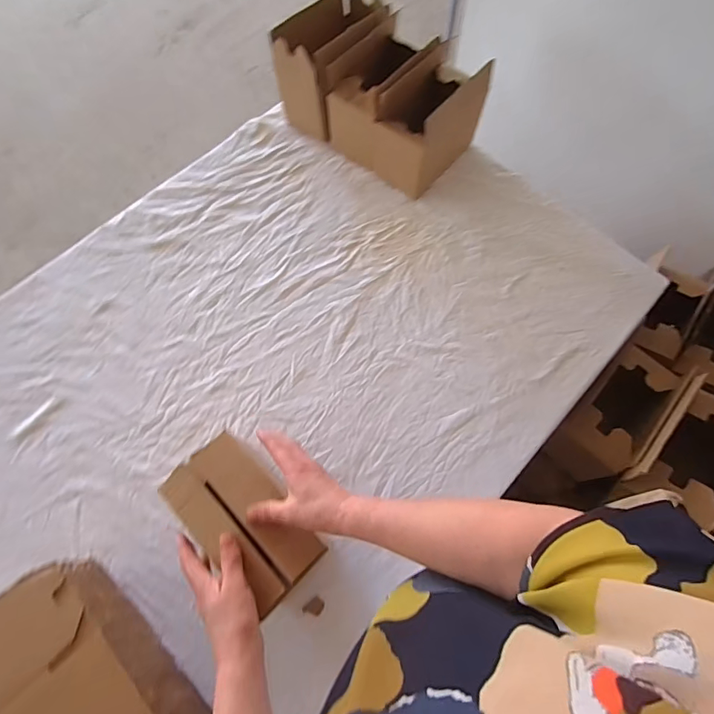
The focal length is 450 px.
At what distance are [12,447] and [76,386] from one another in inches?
4.69

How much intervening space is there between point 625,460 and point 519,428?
0.23m

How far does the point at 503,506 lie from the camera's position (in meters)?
0.39

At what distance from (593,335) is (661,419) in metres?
0.17

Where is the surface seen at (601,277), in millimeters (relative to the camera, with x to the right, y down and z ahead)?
(440, -145, 787)

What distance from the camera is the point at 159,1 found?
6.655 ft

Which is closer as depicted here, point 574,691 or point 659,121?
point 574,691

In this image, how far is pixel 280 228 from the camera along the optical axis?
0.84 metres

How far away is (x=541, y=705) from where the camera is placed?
212 mm

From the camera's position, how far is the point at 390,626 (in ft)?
1.23

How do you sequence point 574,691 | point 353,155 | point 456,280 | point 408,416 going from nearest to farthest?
1. point 574,691
2. point 408,416
3. point 456,280
4. point 353,155

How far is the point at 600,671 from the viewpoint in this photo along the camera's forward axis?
0.21m

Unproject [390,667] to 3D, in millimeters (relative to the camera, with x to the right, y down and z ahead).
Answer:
(25, 221, 334)

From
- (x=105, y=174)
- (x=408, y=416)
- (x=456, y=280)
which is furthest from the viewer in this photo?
(x=105, y=174)

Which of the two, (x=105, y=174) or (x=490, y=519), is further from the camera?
(x=105, y=174)

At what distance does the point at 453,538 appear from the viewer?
0.41 metres

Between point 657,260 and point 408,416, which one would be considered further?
point 657,260

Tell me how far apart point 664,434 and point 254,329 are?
0.69m

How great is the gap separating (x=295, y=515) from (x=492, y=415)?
364mm

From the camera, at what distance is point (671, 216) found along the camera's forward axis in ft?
2.87

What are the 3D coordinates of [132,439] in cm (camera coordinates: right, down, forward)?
(-34.8, 12.7, 71.3)

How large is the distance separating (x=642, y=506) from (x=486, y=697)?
17.8 cm

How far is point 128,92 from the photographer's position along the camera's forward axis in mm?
1840
